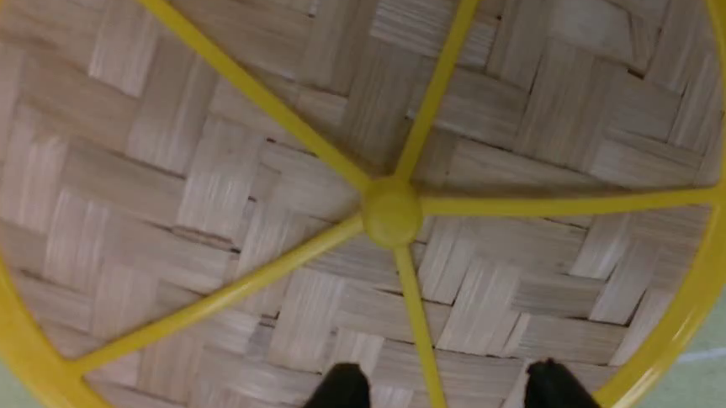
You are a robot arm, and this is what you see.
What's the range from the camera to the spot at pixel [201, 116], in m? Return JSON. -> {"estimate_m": 0.180}
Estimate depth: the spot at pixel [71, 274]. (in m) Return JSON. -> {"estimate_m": 0.192}
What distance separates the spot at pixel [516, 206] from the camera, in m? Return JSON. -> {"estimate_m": 0.190}
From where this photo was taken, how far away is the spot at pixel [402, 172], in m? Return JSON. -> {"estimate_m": 0.185}
